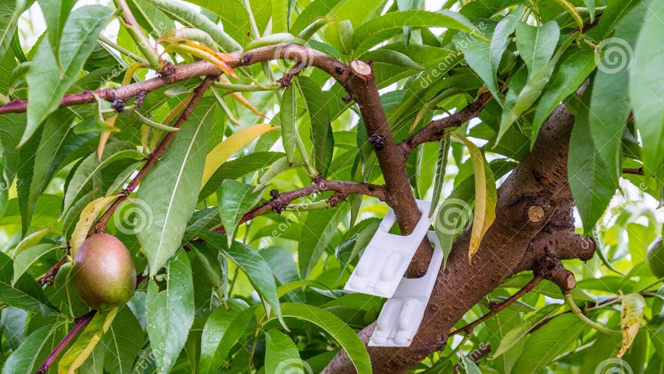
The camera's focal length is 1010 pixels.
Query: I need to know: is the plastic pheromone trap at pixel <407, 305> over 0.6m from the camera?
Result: Yes.
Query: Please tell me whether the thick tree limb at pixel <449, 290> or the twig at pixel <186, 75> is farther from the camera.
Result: The farther one is the thick tree limb.
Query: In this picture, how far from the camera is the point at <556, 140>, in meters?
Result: It's about 0.743m away.
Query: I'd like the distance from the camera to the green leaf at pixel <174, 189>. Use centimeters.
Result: About 64.9cm.
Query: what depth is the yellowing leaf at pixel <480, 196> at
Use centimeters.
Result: 71.1cm, roughly.
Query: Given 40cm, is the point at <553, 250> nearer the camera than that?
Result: No.
